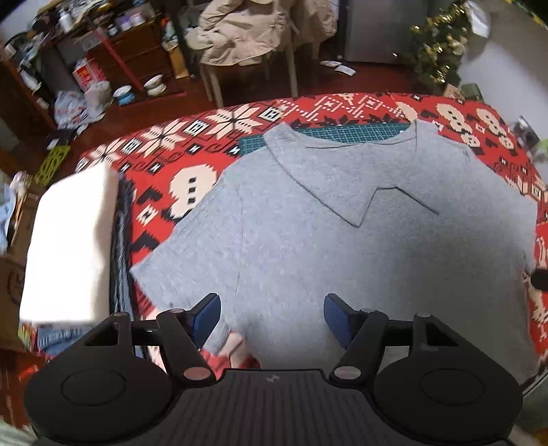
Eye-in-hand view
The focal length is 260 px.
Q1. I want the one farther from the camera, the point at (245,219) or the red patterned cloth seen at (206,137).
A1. The red patterned cloth seen at (206,137), I'd say.

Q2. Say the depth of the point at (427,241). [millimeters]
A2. Close to 267 mm.

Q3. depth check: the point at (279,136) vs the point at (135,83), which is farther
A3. It would be the point at (135,83).

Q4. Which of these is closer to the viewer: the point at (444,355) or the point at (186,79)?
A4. The point at (444,355) is closer to the camera.

